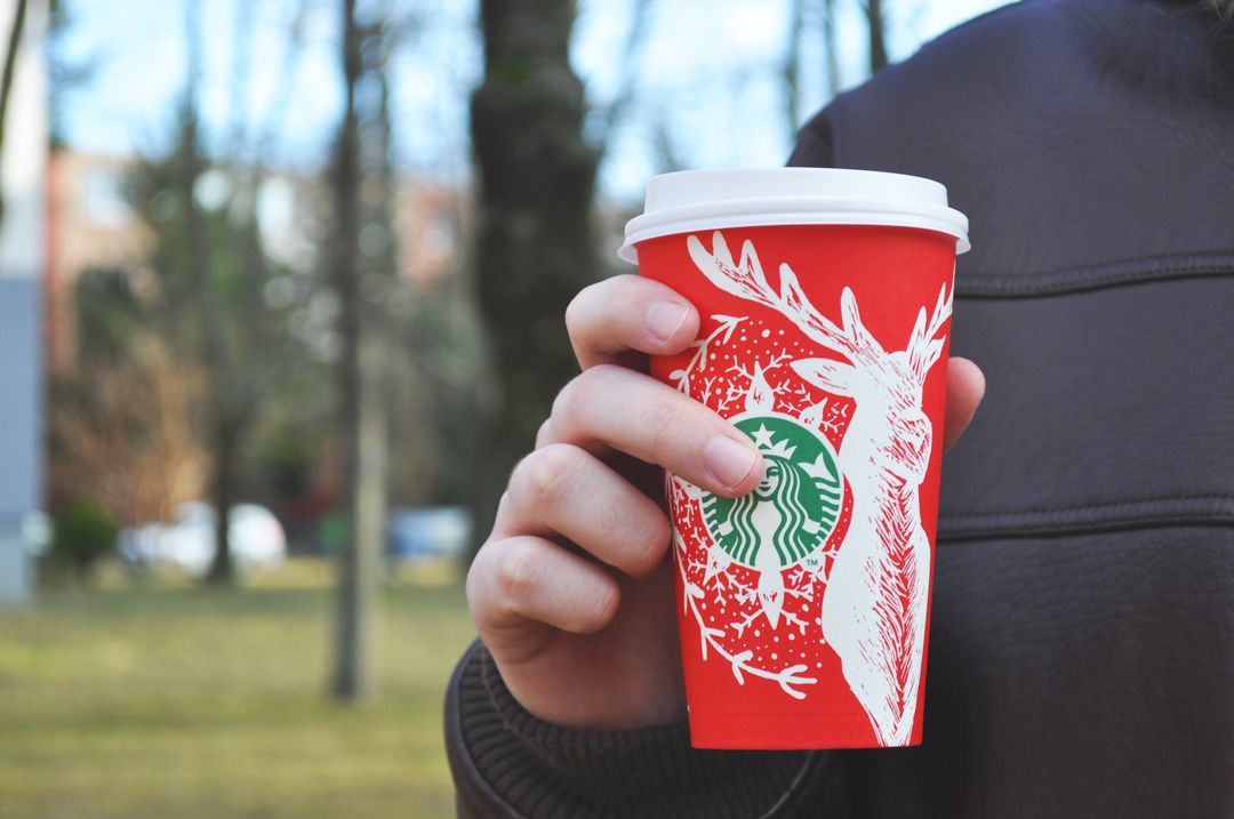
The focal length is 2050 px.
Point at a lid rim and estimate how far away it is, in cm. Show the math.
Pixel: (792, 221)
Edge pixels: (627, 231), (966, 221)
Size in pixels = √((966 − 627)² + (231 − 221)²) = 339 px
True size ≈ 9.0 cm
Depth = focal length × true size ÷ size in pixels = 2050 × 9.0 ÷ 339 = 54.4 cm
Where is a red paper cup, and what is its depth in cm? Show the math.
Pixel: (818, 435)
Edge pixels: (808, 169), (808, 746)
Size in pixels = 746 − 169 = 577 px
True size ≈ 15.3 cm
Depth = focal length × true size ÷ size in pixels = 2050 × 15.3 ÷ 577 = 54.4 cm
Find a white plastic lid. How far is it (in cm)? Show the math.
Pixel: (790, 202)
Edge pixels: (627, 222), (960, 213)
Size in pixels = √((960 − 627)² + (222 − 213)²) = 333 px
True size ≈ 8.8 cm
Depth = focal length × true size ÷ size in pixels = 2050 × 8.8 ÷ 333 = 54.2 cm
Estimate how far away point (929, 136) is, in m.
0.638
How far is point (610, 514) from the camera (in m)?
0.557
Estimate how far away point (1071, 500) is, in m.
0.582
